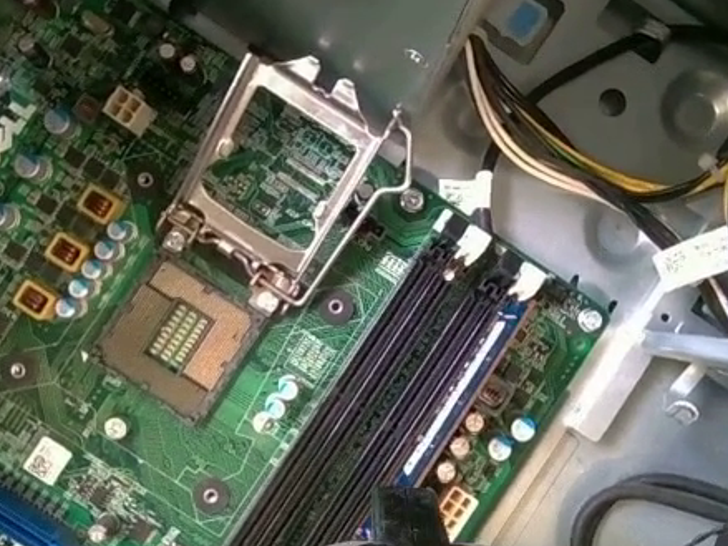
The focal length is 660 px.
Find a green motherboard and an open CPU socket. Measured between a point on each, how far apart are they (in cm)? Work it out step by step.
Green motherboard: pixel (27, 150), depth: about 21.1 cm
Open CPU socket: pixel (186, 336), depth: about 21.4 cm
Gap in the image plane: about 7.9 cm
Depth gap = 21.4 - 21.1 = 0.3 cm
Distance = sqrt(gap in the image plane^2 + depth gap^2) = sqrt(7.9^2 + 0.3^2) = 7.9 cm
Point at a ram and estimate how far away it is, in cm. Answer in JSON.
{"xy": [468, 379], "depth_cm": 19.2}
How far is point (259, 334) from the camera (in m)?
0.215
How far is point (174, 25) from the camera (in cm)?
21.3
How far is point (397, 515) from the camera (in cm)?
13.7
